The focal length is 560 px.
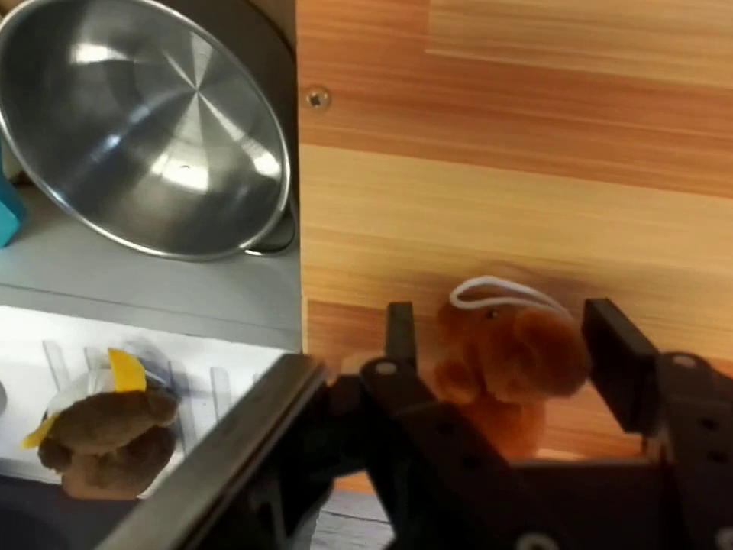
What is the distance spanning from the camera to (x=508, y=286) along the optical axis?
0.605ft

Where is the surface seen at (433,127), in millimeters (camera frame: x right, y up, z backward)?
(20, 44, -166)

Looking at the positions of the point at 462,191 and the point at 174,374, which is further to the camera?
the point at 174,374

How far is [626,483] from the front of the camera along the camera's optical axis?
8.5 cm

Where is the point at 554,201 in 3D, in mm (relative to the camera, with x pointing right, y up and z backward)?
(58, 23, -168)

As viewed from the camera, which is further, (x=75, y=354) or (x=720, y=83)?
(x=75, y=354)

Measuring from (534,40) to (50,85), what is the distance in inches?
8.26

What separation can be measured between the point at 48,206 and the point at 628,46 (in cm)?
28.8

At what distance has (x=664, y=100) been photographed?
0.14 meters

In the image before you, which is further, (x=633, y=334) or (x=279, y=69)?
(x=279, y=69)

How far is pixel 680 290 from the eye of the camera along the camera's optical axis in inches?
6.87

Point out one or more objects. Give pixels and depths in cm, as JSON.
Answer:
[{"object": "rust-orange plush toy", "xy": [524, 363], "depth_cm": 15.1}, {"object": "steel pot", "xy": [146, 138], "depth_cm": 27.7}, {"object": "wooden countertop", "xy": [611, 153], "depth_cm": 15.6}]

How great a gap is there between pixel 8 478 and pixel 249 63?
0.827 ft

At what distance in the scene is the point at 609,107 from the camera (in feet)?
0.49

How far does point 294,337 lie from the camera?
23.1cm

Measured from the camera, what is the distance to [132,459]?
23.3 cm

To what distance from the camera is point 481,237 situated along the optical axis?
0.592 ft
